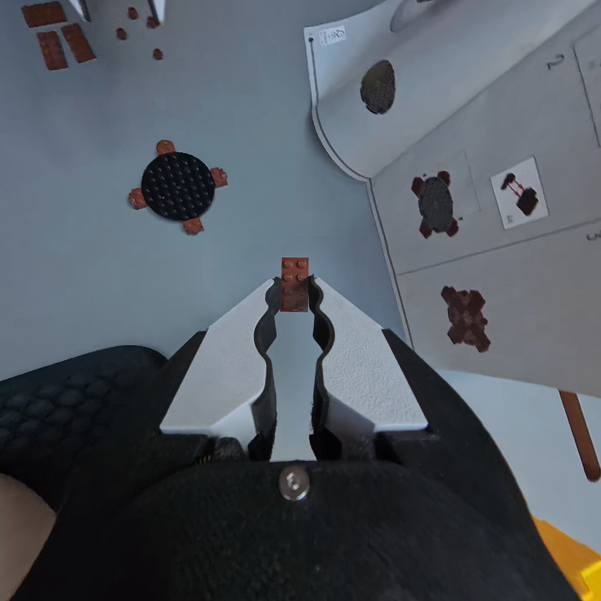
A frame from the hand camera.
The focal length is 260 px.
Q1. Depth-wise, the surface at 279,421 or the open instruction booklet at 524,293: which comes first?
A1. the open instruction booklet at 524,293

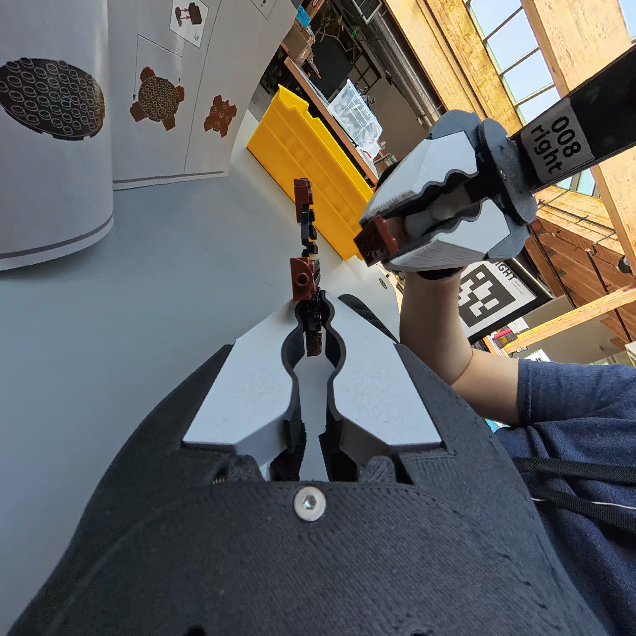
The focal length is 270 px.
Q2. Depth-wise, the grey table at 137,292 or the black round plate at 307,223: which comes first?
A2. the black round plate

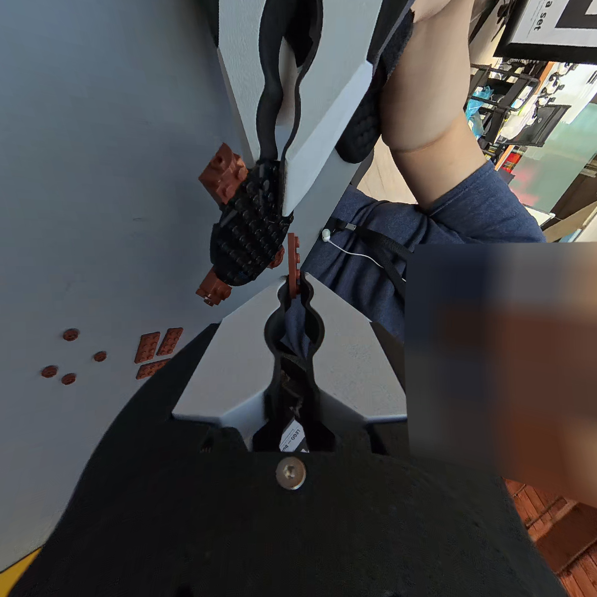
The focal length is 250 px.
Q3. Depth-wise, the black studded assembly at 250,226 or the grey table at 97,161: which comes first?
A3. the black studded assembly

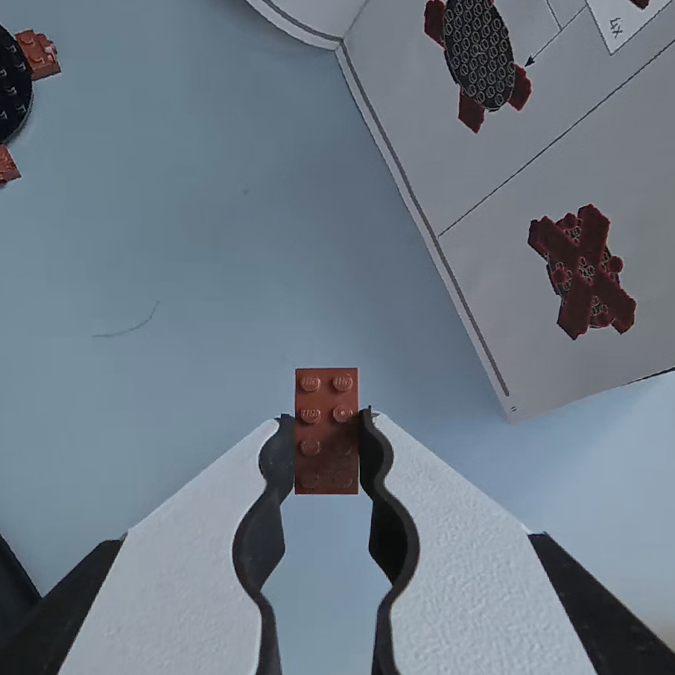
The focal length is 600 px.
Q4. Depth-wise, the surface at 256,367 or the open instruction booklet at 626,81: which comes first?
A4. the open instruction booklet at 626,81

